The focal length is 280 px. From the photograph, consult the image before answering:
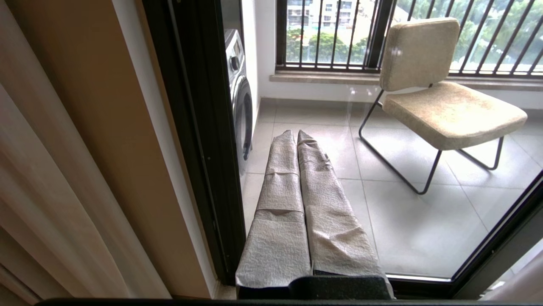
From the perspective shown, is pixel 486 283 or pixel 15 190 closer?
pixel 15 190

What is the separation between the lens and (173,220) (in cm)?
73.5

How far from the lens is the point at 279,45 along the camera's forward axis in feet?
6.932

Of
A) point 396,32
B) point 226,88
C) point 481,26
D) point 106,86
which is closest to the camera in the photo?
point 106,86

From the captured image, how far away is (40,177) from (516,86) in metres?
2.769

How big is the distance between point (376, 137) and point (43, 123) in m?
1.872

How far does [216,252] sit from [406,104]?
1.311 metres

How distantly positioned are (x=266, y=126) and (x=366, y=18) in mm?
1043

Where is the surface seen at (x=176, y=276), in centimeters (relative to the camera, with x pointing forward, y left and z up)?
(95.3, 32.2, -39.8)

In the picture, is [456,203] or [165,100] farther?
[456,203]

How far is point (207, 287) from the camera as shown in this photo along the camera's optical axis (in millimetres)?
1001

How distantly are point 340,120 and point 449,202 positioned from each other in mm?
913

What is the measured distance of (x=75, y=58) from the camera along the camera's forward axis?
466 millimetres

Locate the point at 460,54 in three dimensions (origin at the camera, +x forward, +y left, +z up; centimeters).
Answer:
(202.3, -140.8, 78.4)

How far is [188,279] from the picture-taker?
96.4cm

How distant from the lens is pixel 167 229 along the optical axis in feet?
2.505

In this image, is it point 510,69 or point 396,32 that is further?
point 510,69

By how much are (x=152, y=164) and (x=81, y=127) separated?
0.152 metres

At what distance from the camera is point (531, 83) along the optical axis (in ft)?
6.654

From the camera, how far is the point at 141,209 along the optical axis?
0.717 metres

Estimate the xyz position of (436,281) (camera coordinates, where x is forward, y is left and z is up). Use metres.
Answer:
(1.086, -0.654, -0.473)

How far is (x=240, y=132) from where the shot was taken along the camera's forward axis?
4.354 ft

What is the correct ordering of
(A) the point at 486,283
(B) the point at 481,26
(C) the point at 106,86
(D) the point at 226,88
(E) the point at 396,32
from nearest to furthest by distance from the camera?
1. (C) the point at 106,86
2. (D) the point at 226,88
3. (A) the point at 486,283
4. (E) the point at 396,32
5. (B) the point at 481,26
